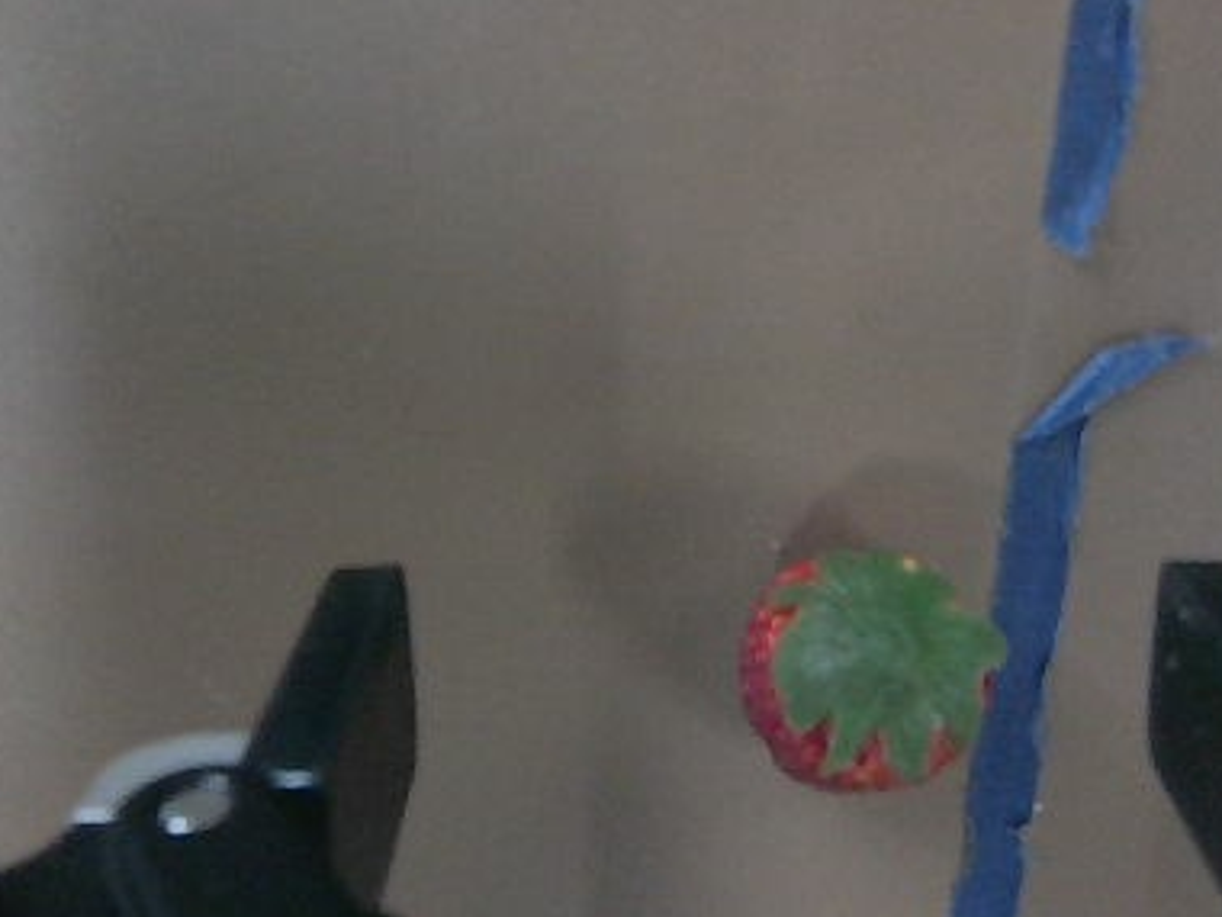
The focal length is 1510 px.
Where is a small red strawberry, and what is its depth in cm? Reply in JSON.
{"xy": [863, 664], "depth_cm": 17.7}
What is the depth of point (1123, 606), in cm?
20.4
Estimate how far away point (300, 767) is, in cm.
11.3
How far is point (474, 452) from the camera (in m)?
0.200
